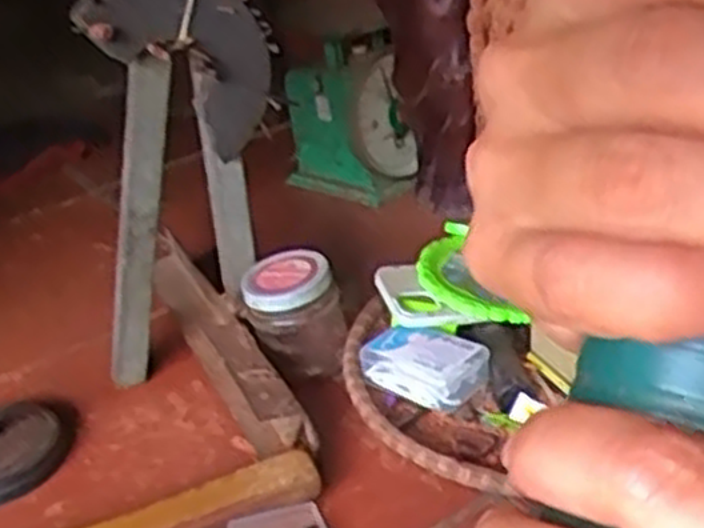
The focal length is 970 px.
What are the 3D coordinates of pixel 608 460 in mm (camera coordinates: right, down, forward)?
(40, 30, 149)

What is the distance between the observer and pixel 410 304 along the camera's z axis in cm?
75.6

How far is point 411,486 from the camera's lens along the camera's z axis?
2.198 ft

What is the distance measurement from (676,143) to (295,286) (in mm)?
607

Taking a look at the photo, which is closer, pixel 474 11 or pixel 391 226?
pixel 474 11

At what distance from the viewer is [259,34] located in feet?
2.265

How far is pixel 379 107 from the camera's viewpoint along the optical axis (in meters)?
1.025

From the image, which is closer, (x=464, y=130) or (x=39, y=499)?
(x=39, y=499)

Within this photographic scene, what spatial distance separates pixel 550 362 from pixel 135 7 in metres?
0.390

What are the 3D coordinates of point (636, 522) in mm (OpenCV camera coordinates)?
(43, 39, 144)

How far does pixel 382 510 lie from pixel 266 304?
0.188 metres

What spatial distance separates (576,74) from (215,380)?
0.651 meters

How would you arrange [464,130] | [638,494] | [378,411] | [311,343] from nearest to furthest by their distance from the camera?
1. [638,494]
2. [378,411]
3. [311,343]
4. [464,130]

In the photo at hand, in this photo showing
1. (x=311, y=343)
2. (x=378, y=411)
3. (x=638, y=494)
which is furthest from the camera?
(x=311, y=343)

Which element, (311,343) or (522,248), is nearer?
(522,248)

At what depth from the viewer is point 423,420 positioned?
0.707m

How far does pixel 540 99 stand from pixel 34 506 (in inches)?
24.20

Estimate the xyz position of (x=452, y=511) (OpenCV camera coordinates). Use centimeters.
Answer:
(6.7, 16.5, 64.1)

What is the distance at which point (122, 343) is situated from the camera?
0.788m

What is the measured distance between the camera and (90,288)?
0.973m

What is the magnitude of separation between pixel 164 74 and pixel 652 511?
60.6 centimetres

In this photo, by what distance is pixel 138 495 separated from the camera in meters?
0.684

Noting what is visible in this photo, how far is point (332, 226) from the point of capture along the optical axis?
1.025 metres
